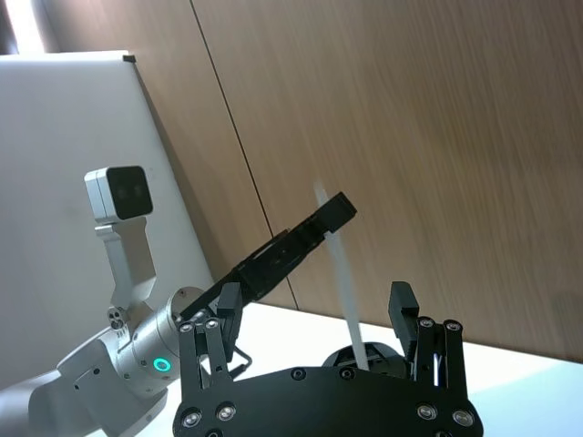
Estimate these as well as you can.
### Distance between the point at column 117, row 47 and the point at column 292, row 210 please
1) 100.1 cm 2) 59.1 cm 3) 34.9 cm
2

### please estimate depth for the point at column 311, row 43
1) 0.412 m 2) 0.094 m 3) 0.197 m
1

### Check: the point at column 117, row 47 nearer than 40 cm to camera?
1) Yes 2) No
2

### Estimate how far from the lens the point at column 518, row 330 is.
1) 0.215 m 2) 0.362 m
2

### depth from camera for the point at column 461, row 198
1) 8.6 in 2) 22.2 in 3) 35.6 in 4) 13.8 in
4

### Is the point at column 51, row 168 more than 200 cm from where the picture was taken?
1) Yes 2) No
2

